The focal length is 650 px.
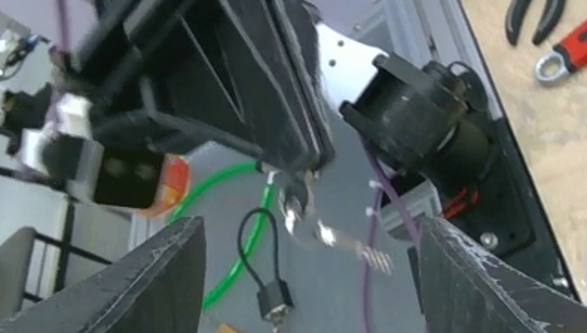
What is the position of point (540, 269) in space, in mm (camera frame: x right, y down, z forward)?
(192, 80, 501)

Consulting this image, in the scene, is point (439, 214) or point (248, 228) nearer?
point (439, 214)

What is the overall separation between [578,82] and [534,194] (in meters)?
0.108

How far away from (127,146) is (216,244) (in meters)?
0.518

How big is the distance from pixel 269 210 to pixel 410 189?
0.652 ft

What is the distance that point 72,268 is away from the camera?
2.736m

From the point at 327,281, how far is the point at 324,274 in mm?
11

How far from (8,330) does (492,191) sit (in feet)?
1.699

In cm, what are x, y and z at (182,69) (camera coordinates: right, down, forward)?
(-4.4, -3.9, 25.8)

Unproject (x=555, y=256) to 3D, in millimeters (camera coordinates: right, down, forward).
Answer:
(203, 69, 498)

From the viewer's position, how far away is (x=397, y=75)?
0.492m

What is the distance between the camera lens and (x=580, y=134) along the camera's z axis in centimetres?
52.7

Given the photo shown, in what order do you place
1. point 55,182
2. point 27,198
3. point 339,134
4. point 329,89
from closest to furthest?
point 55,182 < point 329,89 < point 339,134 < point 27,198

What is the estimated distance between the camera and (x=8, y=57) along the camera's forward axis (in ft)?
4.902

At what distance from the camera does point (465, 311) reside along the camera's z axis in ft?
0.324

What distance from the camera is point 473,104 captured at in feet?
1.956

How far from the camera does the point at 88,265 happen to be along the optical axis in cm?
269.6

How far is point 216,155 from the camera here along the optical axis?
906 mm

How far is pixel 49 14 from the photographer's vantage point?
979mm

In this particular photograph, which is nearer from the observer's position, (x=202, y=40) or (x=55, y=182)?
(x=202, y=40)

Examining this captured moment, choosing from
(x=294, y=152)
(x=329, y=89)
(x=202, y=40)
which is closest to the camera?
(x=294, y=152)

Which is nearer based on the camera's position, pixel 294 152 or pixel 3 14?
pixel 294 152

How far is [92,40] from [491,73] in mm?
454
